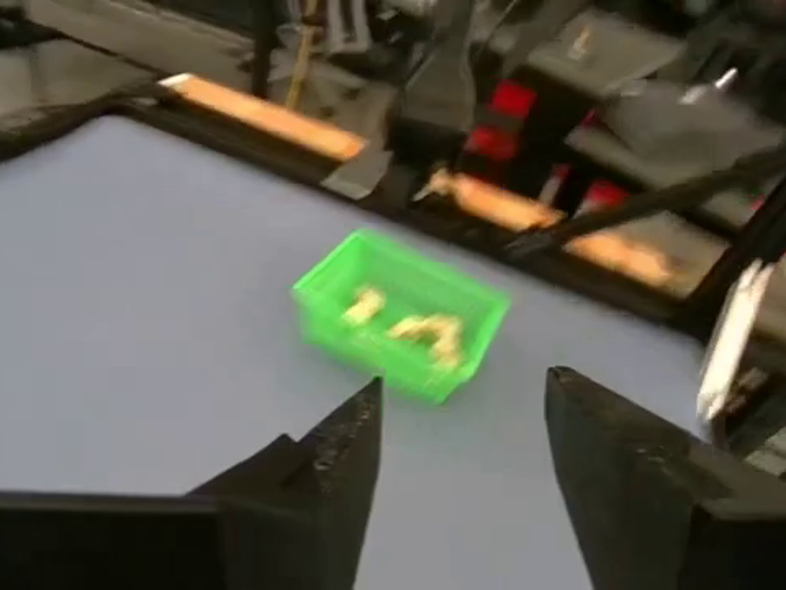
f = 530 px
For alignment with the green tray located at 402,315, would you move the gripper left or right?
Left
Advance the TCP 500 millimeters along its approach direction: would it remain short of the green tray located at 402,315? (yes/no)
No
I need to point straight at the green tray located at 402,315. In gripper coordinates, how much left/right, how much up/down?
12 millimeters to the left; 128 millimeters down
